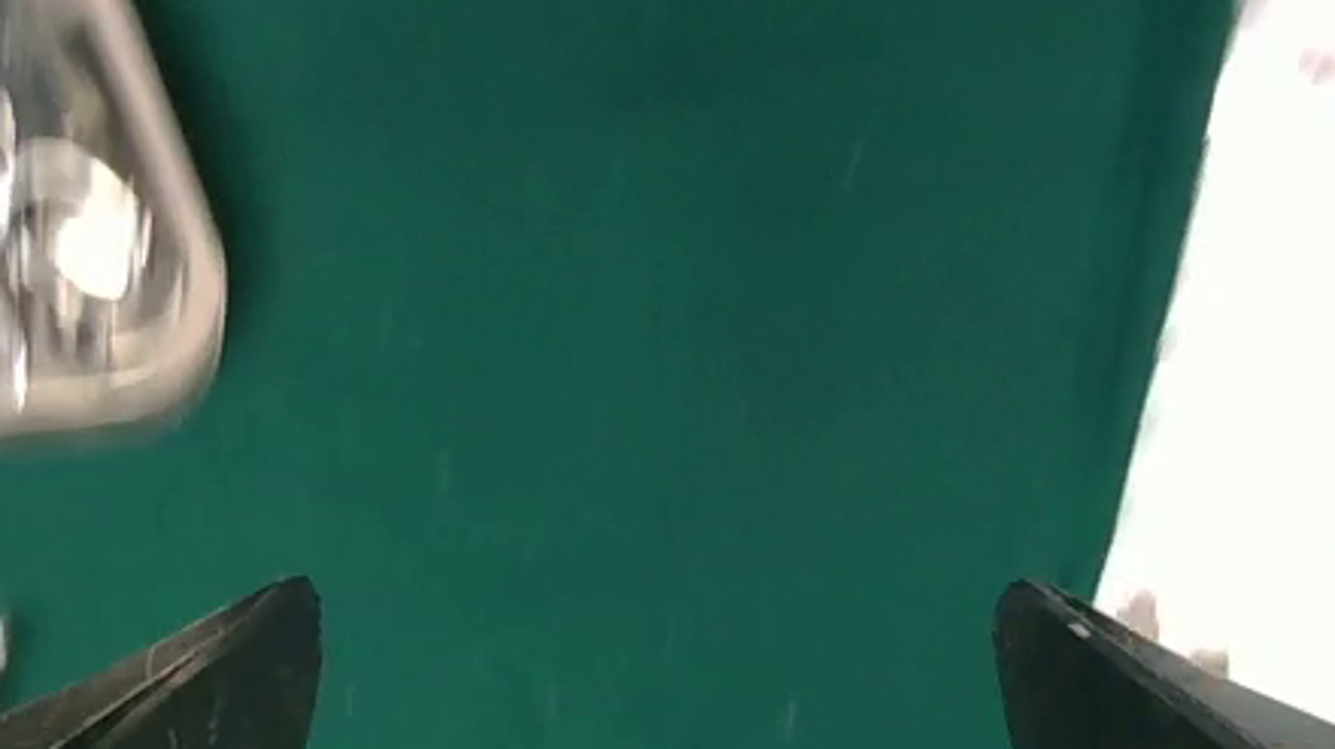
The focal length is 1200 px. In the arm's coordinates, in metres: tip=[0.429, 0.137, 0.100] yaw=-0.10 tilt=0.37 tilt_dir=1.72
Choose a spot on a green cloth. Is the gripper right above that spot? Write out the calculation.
Green cloth: pixel (693, 107)
Spot straight below the gripper: (702, 340)
Gap right in the picture ≈ -0.002 m
Gap up in the picture ≈ 0.043 m
Picture right, in the arm's axes = (cos(yaw), sin(yaw)) = (cos(-0.10), sin(-0.10)) = (0.995, -0.100)
Picture up, in the arm's axes = (-sin(yaw), cos(yaw)) = (0.100, 0.995)
Move = gap right × picture right + gap up × picture up = -0.002 × (0.995, -0.100) + 0.043 × (0.100, 0.995) = (0.002, 0.043) m
Target = tip + move = (0.429, 0.137) + (0.002, 0.043) = (0.431, 0.180) m
Distance to move = √(0.002² + 0.043²) = 0.043 m
Lined up (within 0.02 m)? 0.043 ≥ 0.02, so no
